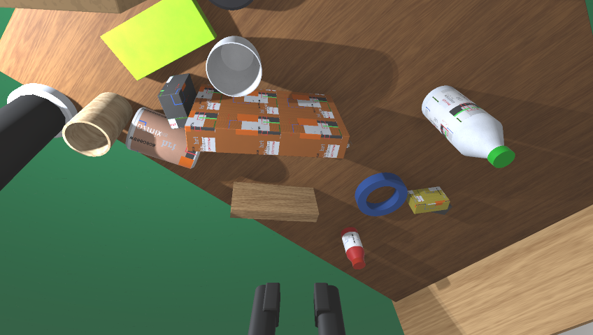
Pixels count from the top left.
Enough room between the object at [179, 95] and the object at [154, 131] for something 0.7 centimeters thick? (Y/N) Y
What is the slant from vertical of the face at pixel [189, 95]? 0°
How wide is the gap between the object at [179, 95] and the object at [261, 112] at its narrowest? 0.5 centimeters
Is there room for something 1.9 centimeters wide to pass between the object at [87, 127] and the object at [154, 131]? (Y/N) N
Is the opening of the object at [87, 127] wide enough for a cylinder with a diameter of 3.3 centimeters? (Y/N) Y
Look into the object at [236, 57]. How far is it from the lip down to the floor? 7.4 centimeters
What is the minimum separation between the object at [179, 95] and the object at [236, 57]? 4.7 centimeters
